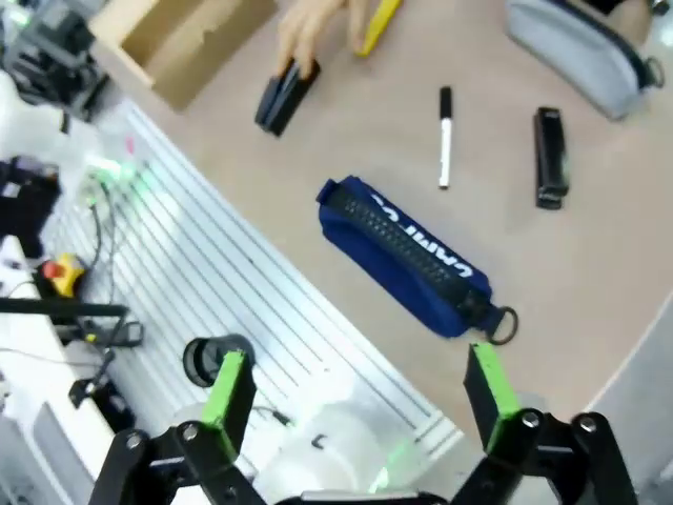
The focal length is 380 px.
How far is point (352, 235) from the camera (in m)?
0.439
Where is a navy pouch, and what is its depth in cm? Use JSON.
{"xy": [405, 253], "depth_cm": 36.2}
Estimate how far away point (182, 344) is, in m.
0.690
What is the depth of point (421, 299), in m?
0.412
